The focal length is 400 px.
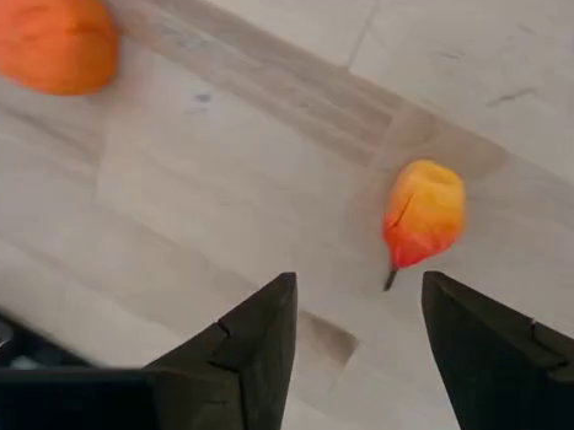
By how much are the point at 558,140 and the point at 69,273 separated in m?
0.213

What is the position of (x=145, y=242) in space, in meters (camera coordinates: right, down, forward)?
(-0.062, 0.012, 0.179)

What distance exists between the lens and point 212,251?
17.1cm

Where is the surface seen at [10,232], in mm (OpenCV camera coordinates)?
(-132, 9, 199)

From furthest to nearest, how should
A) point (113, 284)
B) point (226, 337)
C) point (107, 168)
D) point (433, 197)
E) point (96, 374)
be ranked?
point (113, 284), point (107, 168), point (433, 197), point (226, 337), point (96, 374)

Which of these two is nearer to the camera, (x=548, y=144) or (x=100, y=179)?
(x=548, y=144)

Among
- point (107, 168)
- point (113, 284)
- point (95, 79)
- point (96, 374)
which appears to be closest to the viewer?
point (96, 374)

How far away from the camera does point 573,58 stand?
0.112 meters

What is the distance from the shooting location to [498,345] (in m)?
0.065

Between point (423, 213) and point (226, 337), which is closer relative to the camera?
point (226, 337)

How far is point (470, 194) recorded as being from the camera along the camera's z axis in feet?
0.437

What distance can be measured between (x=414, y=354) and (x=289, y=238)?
0.233 feet

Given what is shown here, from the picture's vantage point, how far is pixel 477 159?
0.129m

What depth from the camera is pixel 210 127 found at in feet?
0.499

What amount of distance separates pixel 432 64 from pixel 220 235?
4.03 inches

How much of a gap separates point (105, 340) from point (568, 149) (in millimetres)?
219

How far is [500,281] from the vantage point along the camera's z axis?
0.140 meters

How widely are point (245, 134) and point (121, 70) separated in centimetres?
5.4

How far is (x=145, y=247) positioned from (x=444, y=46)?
14.3 centimetres

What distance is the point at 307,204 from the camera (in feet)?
0.497

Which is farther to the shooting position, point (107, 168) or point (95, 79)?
point (107, 168)

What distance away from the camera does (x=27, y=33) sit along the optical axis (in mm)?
130

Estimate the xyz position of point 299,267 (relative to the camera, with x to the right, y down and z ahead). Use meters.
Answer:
(0.005, 0.021, 0.161)
